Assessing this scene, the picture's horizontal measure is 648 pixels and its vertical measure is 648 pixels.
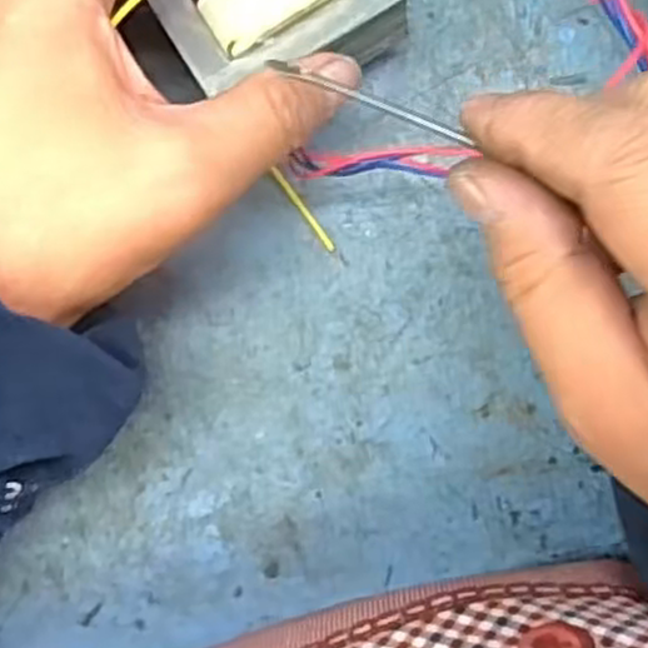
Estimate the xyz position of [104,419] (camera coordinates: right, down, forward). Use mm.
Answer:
(-60, 25, 262)

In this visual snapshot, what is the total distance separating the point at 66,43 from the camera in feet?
0.754

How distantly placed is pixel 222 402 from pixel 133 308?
1.73 inches

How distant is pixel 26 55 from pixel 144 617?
19.1 centimetres

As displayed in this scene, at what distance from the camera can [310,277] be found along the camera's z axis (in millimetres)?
320

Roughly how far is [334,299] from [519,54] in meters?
0.107

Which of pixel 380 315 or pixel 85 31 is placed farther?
pixel 380 315

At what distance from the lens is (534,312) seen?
20.6cm

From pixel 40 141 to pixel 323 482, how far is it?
0.152 meters

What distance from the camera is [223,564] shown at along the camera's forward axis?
32.3 centimetres

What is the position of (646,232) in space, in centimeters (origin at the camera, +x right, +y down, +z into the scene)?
(6.2, -1.8, 17.3)

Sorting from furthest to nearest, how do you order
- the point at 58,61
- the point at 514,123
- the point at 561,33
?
the point at 561,33
the point at 58,61
the point at 514,123

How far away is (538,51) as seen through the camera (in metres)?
0.312

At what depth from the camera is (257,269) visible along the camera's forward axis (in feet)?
1.054

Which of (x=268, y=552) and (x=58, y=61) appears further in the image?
(x=268, y=552)

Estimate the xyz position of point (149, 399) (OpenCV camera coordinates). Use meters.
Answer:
(-0.059, 0.025, 0.324)

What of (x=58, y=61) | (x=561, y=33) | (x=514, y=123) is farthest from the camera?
(x=561, y=33)

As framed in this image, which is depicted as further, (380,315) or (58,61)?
(380,315)

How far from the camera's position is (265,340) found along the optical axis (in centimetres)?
32.2

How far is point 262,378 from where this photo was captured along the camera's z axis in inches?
12.67

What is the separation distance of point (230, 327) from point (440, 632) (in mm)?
129

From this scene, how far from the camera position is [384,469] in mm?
321
